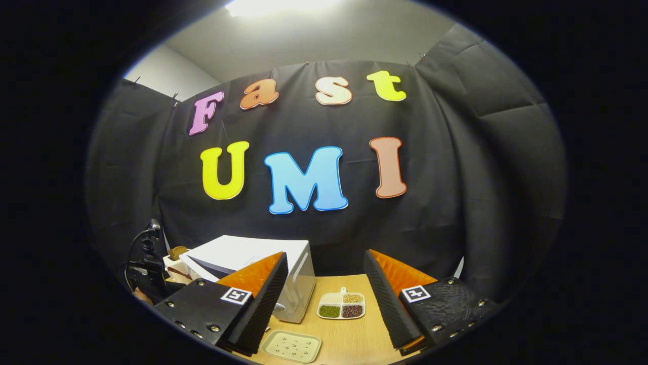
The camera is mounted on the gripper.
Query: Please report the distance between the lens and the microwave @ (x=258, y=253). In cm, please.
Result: roughly 43.4 centimetres
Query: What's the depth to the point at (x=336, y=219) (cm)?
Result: roughly 67.7 centimetres
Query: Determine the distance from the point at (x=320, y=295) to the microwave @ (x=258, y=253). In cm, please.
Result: roughly 29.6 centimetres
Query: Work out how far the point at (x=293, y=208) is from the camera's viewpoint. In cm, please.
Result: roughly 68.7 centimetres
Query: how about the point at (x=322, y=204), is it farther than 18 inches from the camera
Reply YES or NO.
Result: YES
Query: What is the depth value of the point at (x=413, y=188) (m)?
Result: roughly 0.657 metres
